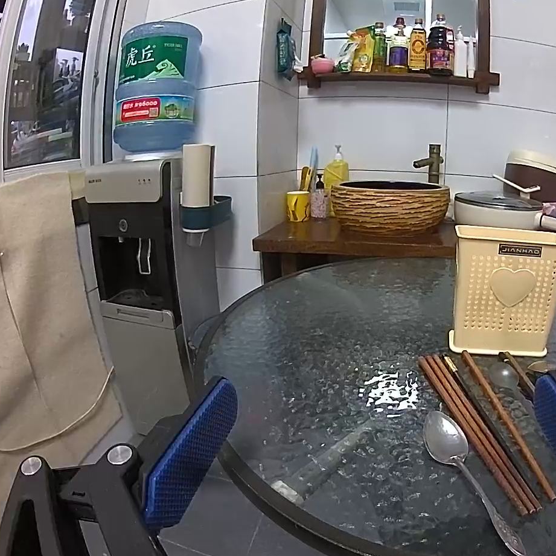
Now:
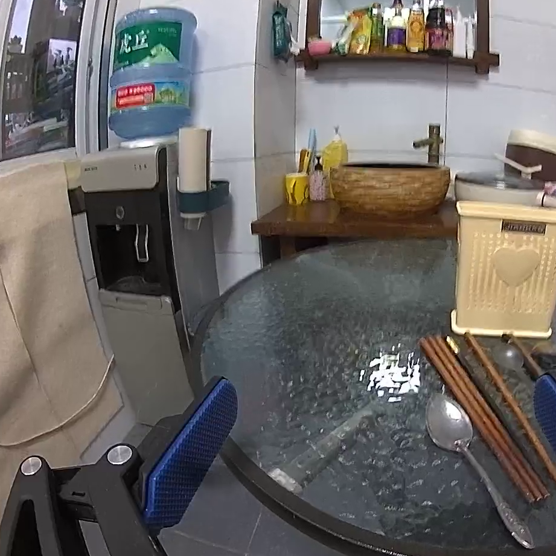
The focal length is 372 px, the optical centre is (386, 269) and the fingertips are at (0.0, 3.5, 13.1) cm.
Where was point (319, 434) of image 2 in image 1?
[320, 448]
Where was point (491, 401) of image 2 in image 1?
[486, 419]
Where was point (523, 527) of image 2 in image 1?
[516, 539]
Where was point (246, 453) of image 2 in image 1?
[248, 464]
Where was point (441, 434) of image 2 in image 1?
[438, 450]
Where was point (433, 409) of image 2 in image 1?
[431, 426]
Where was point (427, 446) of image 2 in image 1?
[424, 461]
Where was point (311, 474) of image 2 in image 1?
[312, 486]
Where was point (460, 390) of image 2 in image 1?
[456, 408]
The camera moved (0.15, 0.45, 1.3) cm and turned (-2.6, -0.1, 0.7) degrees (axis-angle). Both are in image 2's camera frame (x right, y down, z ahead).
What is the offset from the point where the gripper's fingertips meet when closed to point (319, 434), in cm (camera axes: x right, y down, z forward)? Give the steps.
In image 1: (320, 448)
Lens distortion: too large to triangulate
Depth by eye ≈ 29.3 cm
Right of the camera ≈ -5.8 cm
Down from the camera ≈ 14.1 cm
Offset = (right, down, depth) - fingertips = (-5.8, 14.1, 29.3) - (0.0, 3.5, 13.1) = (-5.8, 10.6, 16.2) cm
Between the fingers? no
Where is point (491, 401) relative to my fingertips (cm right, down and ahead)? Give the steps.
In image 1: (486, 419)
Lens distortion: too large to triangulate
Depth by eye ≈ 32.9 cm
Right of the camera ≈ 10.0 cm
Down from the camera ≈ 12.6 cm
Offset = (right, down, depth) - fingertips = (10.0, 12.6, 32.9) - (0.0, 3.5, 13.1) = (10.0, 9.1, 19.8) cm
Between the fingers? no
